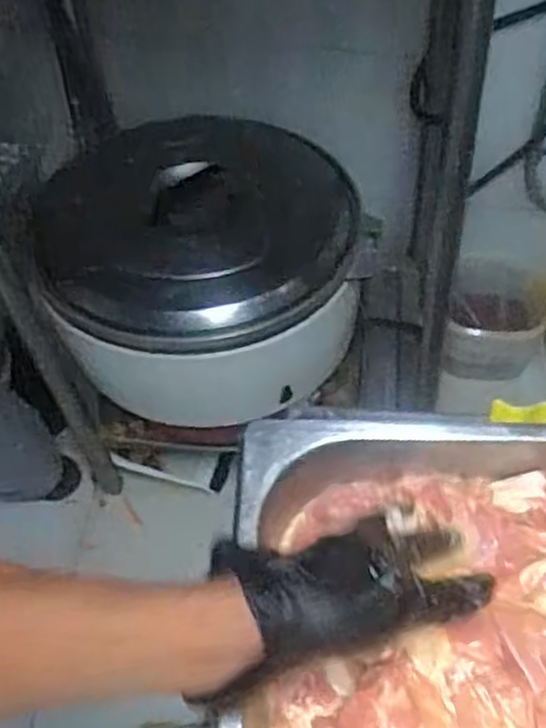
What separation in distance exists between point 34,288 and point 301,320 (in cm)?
34.6

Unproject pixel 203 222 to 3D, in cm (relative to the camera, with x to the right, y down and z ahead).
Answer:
(-8.8, -19.2, 113.3)

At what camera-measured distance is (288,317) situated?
104.7 centimetres

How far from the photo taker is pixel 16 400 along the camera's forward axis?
1.400 m

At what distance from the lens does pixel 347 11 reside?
1.199 m

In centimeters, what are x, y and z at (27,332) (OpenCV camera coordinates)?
(-33.0, -3.8, 117.6)

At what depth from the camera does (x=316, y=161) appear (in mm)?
1188

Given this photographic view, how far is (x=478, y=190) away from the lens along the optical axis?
1.443 meters

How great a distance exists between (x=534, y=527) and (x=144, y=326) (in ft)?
2.290

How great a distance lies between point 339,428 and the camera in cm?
45.3

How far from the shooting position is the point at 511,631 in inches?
15.71

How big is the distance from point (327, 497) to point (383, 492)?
35 mm

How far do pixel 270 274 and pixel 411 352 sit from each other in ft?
1.184

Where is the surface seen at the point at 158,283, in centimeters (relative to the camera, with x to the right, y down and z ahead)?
(-14.0, -10.1, 107.3)

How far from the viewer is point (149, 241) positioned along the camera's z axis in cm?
110.4

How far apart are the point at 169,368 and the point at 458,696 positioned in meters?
0.740

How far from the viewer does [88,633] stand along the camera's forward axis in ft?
1.034
